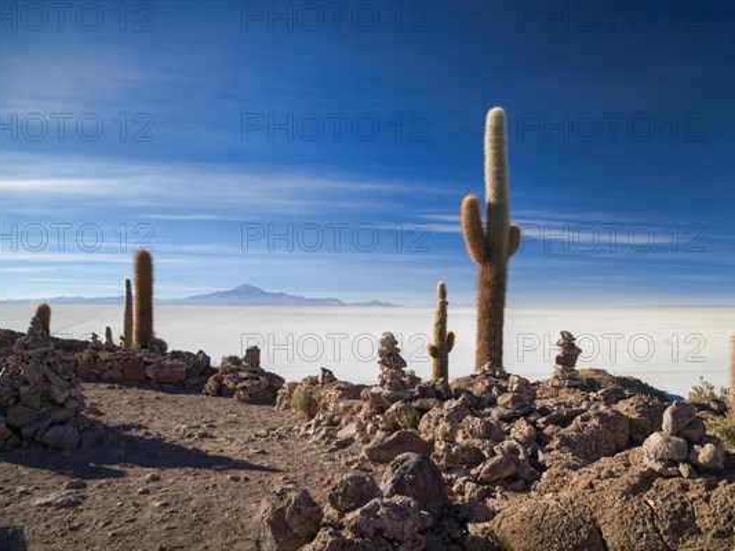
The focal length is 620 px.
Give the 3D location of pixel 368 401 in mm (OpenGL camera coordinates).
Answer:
(27, -2267, -11071)

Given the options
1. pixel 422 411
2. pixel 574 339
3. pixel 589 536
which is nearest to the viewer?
pixel 589 536

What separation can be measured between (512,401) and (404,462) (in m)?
3.96

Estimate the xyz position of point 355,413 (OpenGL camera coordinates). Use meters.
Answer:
(-0.23, -2.63, -11.70)

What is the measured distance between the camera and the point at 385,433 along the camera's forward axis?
1043 cm

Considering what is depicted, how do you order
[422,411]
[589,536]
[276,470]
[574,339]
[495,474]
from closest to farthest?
[589,536], [495,474], [276,470], [422,411], [574,339]

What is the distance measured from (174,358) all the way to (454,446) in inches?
438

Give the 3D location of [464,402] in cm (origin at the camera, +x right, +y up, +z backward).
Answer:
(159, -210, -1013)

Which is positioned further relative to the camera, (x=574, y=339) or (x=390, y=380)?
(x=574, y=339)

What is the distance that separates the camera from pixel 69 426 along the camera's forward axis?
32.2 feet

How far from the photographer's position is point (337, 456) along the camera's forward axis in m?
9.70

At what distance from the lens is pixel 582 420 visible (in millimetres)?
8853

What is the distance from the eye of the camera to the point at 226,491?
26.0ft

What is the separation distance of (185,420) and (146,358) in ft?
16.6

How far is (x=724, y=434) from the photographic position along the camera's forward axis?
357 inches

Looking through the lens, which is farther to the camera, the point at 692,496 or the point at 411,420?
the point at 411,420

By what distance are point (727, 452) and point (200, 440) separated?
8.10 meters

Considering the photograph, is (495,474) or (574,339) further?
(574,339)

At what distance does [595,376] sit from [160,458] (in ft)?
36.3

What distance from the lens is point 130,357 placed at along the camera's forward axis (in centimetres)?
1689

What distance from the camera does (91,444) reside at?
9.86m

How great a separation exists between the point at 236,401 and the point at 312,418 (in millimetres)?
2853

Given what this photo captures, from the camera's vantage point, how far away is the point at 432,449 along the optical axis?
9267 mm
